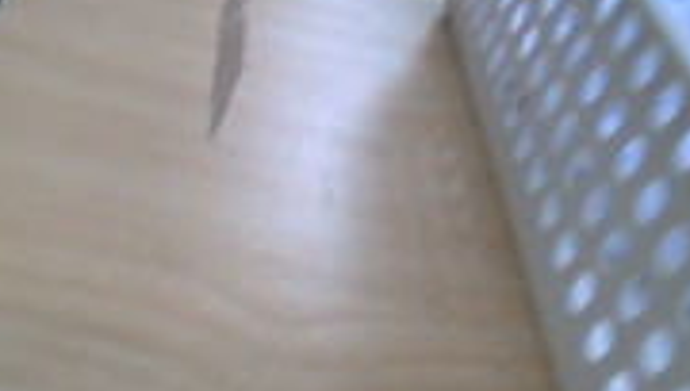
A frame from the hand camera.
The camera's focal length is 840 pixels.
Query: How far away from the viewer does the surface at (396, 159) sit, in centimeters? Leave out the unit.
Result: 26.5
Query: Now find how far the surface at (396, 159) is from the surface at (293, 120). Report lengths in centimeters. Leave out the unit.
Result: 3.5
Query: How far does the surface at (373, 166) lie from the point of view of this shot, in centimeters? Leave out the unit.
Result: 25.8
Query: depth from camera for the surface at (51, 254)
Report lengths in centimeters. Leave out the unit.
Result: 18.8
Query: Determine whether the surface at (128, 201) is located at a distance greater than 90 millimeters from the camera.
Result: yes
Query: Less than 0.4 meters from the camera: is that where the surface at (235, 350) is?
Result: yes
